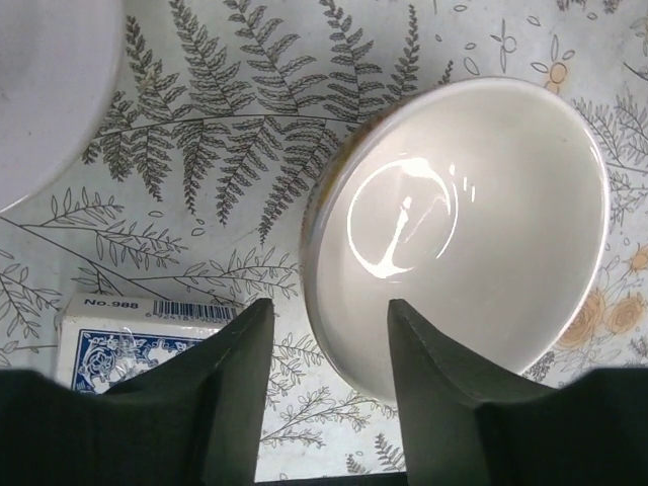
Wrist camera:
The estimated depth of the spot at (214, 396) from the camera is 0.076 m.
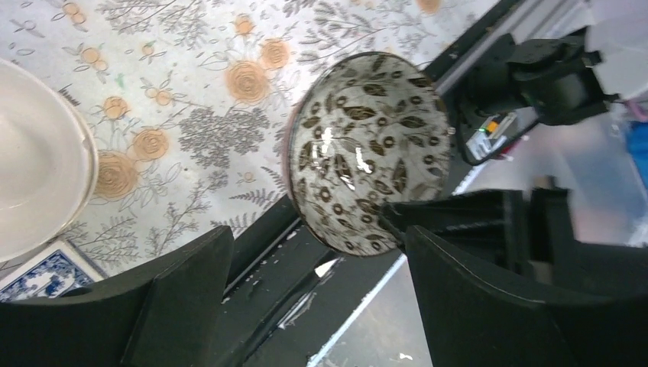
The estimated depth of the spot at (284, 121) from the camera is 0.336 m.
